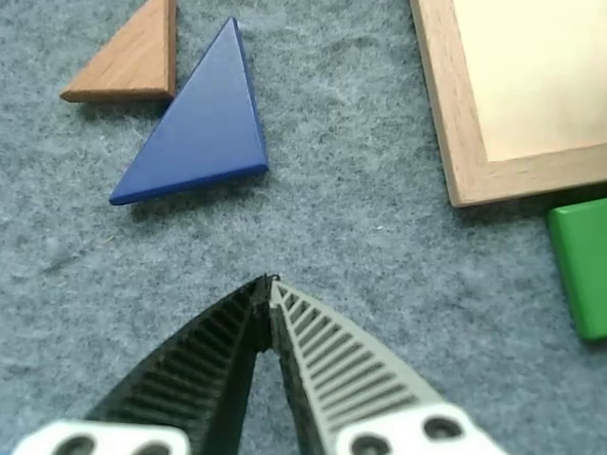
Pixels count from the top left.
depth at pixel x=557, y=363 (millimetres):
128
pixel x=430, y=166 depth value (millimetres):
136
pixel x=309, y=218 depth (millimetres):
138
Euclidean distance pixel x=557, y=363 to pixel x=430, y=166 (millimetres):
64
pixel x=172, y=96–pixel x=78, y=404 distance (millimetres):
97
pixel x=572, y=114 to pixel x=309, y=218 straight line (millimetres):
78
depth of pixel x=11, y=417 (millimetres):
142
